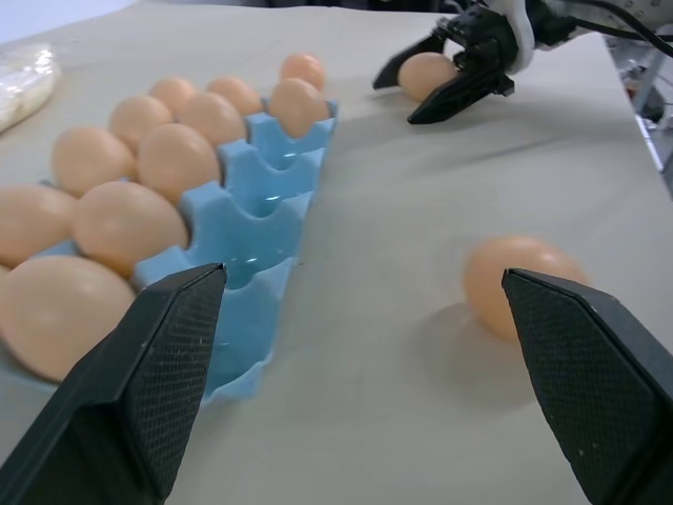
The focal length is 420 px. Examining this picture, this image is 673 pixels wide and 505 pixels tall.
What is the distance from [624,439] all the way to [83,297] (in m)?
0.15

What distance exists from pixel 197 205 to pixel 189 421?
12.3cm

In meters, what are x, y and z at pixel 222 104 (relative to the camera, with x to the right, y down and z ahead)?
(-0.068, -0.089, 0.246)

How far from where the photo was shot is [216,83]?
28.3 cm

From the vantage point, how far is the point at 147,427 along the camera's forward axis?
0.06 m

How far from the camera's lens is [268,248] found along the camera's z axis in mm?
195

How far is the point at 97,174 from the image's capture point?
20.8 cm

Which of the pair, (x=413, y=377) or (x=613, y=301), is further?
(x=413, y=377)

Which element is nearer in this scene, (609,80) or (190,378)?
(190,378)

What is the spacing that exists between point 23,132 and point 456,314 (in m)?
0.40

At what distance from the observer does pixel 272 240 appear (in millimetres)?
194

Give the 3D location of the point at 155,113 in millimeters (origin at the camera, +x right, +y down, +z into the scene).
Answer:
(-105, -82, 238)

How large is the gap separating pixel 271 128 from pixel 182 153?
7.8 cm

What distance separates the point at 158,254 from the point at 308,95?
16.5cm

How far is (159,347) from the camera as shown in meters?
0.07

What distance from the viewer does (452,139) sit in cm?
31.9

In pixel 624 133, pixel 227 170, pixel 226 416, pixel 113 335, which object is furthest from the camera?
pixel 624 133

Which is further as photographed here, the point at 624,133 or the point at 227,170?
the point at 624,133

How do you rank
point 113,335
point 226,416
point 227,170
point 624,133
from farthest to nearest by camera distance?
point 624,133
point 227,170
point 226,416
point 113,335

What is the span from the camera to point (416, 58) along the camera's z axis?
0.34 m

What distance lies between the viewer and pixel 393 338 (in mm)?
170

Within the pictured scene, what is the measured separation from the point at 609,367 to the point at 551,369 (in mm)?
17

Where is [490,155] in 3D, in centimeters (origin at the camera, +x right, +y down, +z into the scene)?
(11.1, -7.1, 29.7)
